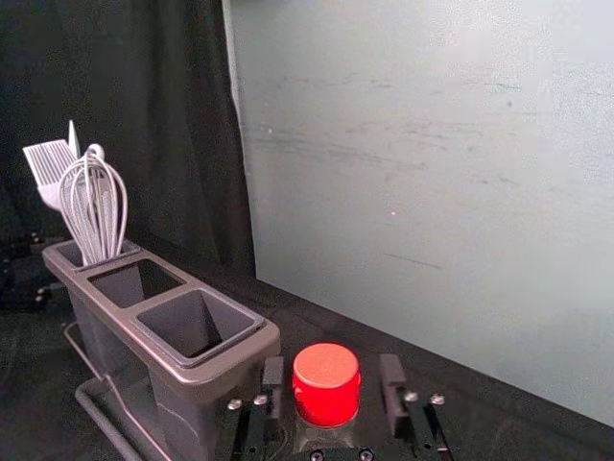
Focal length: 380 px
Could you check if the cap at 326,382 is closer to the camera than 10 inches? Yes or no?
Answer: yes
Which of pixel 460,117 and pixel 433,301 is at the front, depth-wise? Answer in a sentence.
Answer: The nearer to the camera, of pixel 460,117 and pixel 433,301, is pixel 460,117.
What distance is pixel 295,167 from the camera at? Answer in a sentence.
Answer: In camera coordinates, pixel 295,167 has a depth of 34.1 inches.
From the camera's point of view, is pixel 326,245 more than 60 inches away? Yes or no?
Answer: no
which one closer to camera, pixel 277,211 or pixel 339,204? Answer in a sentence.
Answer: Of pixel 277,211 and pixel 339,204, the camera is closer to pixel 339,204.
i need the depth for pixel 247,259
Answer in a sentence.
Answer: The distance from the camera to pixel 247,259 is 40.2 inches.
